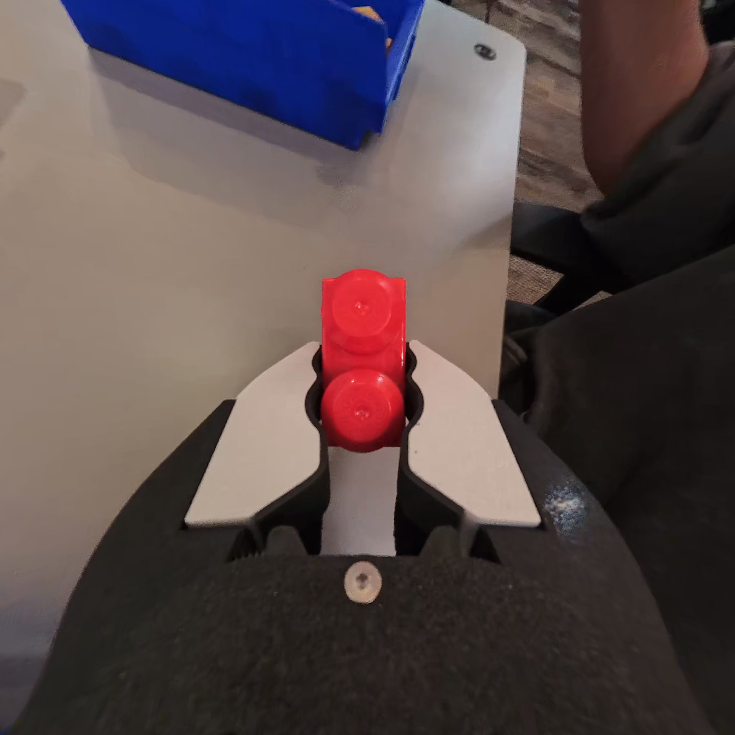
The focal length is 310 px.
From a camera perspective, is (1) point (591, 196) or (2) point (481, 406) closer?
(2) point (481, 406)

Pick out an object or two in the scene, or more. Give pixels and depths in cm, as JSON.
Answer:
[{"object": "blue bin", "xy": [254, 59], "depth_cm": 25.9}, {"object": "red two-stud block", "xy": [363, 330], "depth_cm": 9.5}, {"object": "grey table", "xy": [159, 258], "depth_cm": 23.1}]

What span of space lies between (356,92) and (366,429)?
30.2 centimetres

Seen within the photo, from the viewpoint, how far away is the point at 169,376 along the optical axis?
0.206 meters

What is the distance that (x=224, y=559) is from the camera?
5.5cm

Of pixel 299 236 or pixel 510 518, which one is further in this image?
pixel 299 236

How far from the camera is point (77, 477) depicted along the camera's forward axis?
0.177 metres

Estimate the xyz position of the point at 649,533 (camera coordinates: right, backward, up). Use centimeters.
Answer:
(19.7, -21.6, -11.6)

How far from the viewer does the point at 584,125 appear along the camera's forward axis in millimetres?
322

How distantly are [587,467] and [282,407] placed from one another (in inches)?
11.33

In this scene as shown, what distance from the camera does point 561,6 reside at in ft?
7.633

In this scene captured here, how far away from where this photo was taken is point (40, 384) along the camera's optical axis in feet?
0.616

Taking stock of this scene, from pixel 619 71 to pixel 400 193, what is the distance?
20.2 cm

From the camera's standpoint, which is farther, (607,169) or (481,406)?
(607,169)

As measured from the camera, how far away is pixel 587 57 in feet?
0.885

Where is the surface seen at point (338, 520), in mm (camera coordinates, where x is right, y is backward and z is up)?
(-19, -199, -99)

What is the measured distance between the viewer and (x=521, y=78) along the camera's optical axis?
43.8 centimetres

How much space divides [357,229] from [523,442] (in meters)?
0.256
